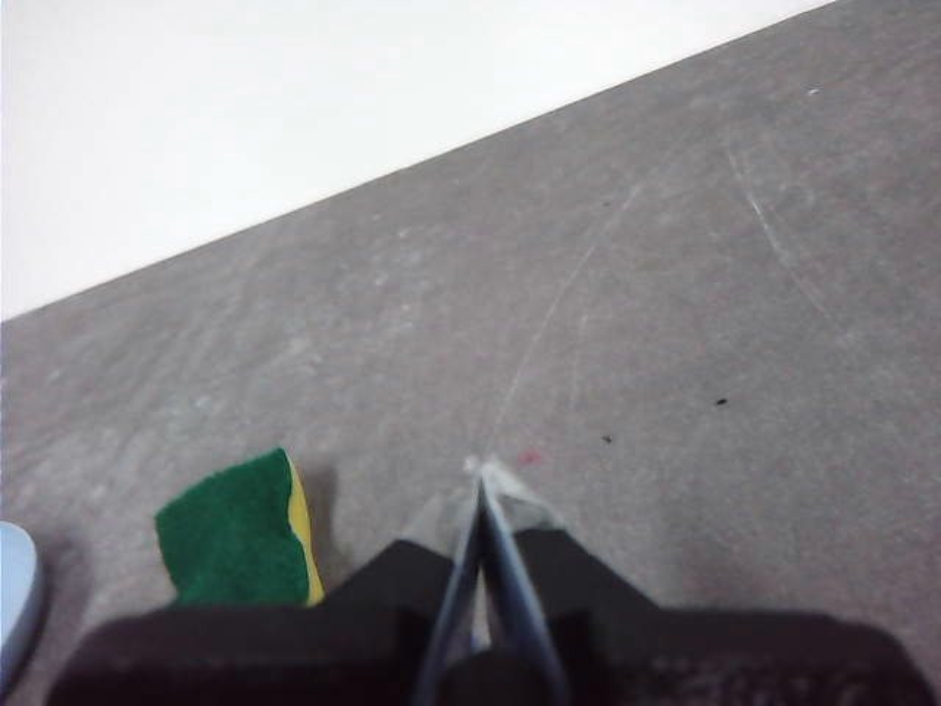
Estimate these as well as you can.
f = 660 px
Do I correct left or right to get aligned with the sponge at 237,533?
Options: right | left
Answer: left
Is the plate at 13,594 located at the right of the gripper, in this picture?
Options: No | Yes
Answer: No
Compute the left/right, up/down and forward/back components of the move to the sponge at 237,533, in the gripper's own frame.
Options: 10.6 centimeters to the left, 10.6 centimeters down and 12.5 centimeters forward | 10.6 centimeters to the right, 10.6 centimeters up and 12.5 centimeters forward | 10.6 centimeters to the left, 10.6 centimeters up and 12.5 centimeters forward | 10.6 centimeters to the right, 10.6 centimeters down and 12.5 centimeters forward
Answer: 10.6 centimeters to the left, 10.6 centimeters down and 12.5 centimeters forward
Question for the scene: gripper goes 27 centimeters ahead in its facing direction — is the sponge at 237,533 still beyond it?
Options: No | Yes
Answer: No
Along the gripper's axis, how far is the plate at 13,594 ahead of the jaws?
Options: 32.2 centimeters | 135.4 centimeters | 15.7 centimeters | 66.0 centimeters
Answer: 15.7 centimeters
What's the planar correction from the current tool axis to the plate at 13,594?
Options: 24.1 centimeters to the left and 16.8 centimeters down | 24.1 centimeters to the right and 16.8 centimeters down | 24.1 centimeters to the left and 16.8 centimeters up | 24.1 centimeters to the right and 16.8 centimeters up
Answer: 24.1 centimeters to the left and 16.8 centimeters down
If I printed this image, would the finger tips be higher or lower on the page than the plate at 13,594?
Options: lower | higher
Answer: higher
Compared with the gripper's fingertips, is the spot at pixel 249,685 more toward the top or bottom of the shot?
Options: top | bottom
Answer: bottom
